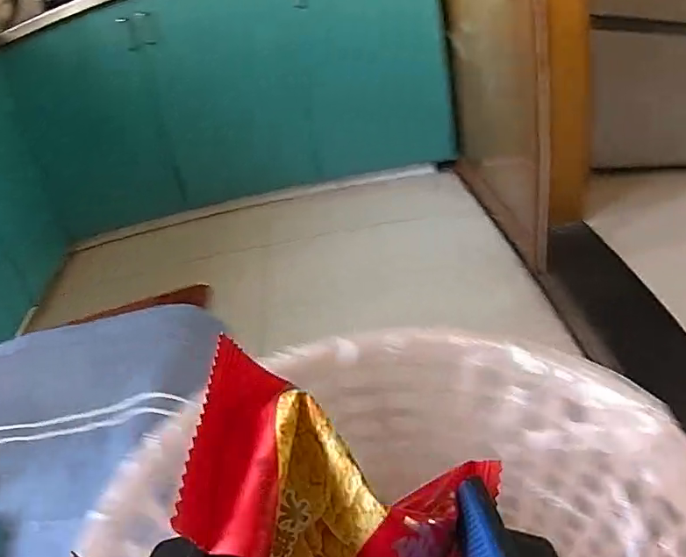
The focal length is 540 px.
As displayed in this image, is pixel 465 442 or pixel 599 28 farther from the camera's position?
pixel 599 28

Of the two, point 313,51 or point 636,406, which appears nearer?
point 636,406

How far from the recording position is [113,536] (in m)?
0.204

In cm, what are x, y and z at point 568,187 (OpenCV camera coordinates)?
(56.5, -24.4, 127.1)

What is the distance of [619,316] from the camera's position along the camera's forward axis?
38.99 inches

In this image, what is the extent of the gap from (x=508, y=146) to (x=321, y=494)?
1.231 m

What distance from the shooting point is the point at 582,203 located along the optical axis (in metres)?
1.311

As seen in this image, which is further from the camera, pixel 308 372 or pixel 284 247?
pixel 284 247

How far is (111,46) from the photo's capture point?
4.513ft

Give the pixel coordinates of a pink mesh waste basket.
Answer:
[628, 489]

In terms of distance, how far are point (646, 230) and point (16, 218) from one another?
1.738 meters

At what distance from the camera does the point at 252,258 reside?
1.447 metres

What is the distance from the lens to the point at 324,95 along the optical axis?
60.65 inches

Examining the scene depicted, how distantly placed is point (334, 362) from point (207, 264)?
1.226 metres

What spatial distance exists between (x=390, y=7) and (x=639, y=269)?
3.215 ft

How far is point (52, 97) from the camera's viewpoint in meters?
1.419

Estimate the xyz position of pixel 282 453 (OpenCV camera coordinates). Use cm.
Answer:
(-1.2, 3.3, 9.9)

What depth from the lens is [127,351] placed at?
1.301 feet
